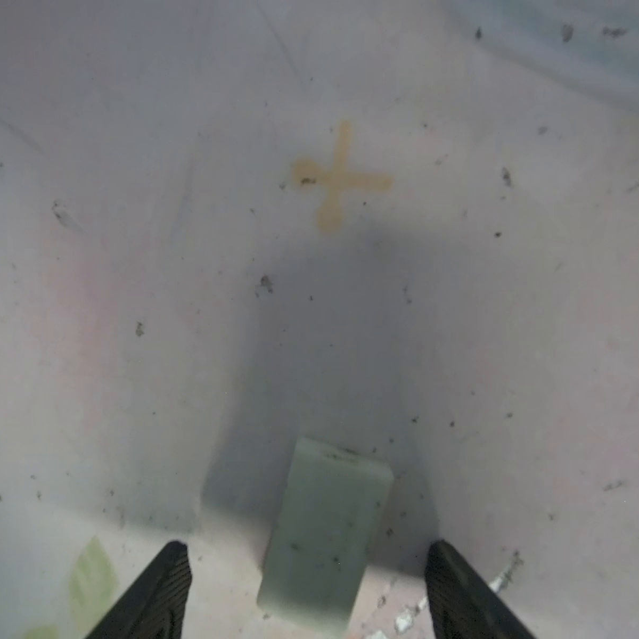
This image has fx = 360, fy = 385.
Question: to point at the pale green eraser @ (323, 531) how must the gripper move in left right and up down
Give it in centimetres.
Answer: 0.4 to the right, 0.6 up

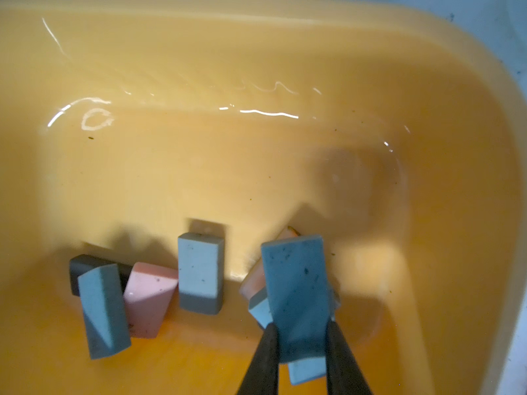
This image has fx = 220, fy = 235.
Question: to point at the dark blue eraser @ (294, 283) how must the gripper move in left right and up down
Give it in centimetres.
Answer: 0.1 to the left, 2.3 up

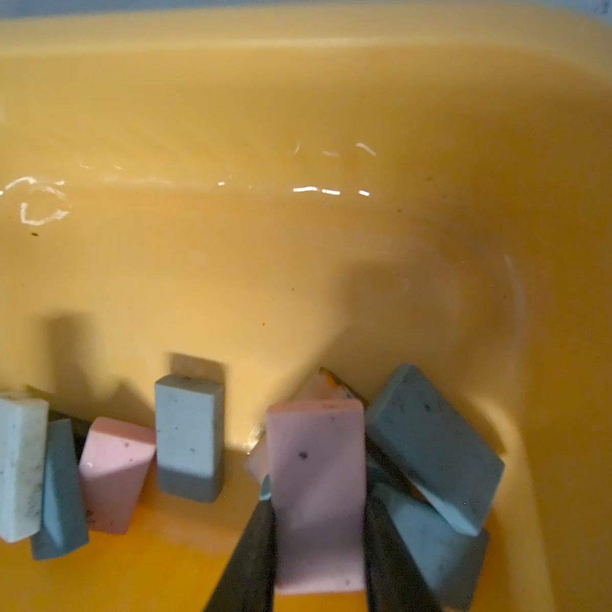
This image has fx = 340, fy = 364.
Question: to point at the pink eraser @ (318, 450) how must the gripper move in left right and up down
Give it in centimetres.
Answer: 0.1 to the right, 2.2 up

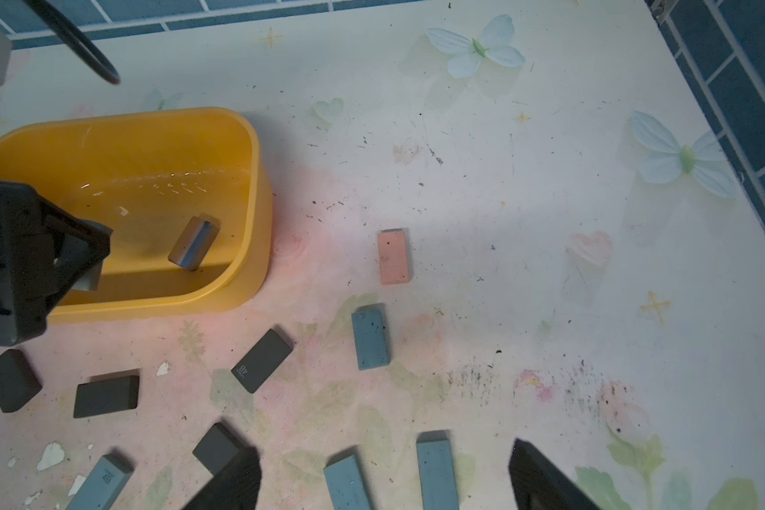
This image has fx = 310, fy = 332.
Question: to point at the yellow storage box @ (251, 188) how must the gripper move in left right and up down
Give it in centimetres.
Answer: 9.9 to the left, 4.2 up

